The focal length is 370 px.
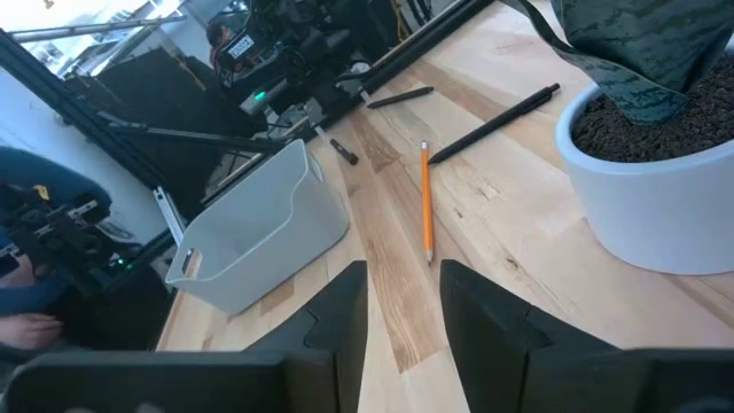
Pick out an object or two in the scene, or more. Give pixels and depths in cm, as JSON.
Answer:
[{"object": "pencil", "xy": [427, 212], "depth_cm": 34.2}]

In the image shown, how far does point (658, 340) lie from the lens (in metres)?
0.177

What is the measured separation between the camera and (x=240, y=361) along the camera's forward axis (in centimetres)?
3.6

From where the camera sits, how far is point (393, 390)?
0.792 feet

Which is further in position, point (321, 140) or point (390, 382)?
point (321, 140)

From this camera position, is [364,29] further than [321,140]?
Yes

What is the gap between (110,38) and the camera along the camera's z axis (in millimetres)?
3925

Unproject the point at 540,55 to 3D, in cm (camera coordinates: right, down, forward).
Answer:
(19.8, -17.7, 43.0)

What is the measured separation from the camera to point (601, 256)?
0.729 feet

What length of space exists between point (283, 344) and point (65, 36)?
201.02 inches

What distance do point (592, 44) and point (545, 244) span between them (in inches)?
5.60

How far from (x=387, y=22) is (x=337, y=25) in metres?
0.224

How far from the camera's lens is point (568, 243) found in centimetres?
24.2

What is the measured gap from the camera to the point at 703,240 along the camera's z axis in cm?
16.9

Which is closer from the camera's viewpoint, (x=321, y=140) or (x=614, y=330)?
(x=614, y=330)

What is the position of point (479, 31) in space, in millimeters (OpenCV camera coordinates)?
(176, -285, 597)

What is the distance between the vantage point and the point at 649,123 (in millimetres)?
175

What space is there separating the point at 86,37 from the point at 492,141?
4.937 meters
